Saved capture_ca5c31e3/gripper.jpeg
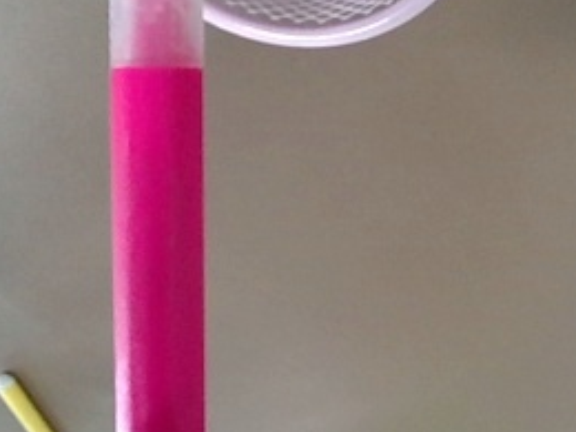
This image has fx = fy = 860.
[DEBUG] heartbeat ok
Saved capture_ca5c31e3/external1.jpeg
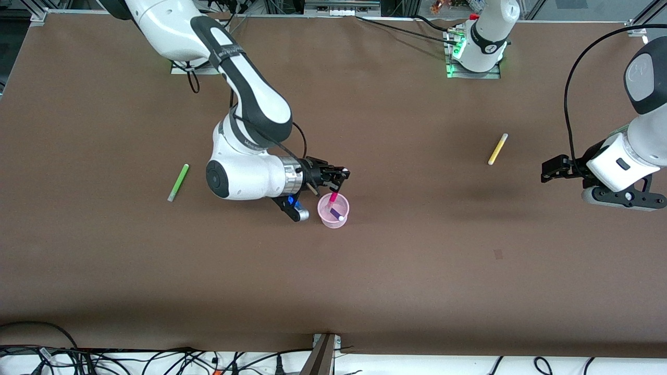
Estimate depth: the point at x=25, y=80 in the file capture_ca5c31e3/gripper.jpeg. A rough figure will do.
About 38 cm.
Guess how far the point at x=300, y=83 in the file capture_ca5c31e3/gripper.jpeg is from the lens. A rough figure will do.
34 cm, roughly.
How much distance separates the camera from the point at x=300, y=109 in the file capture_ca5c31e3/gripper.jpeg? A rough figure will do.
Roughly 35 cm.
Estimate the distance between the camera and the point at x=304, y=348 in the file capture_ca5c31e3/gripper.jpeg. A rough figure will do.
48 cm from the camera.
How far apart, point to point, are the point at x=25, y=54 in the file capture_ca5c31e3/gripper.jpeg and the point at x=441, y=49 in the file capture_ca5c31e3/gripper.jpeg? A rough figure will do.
Just about 18 cm.
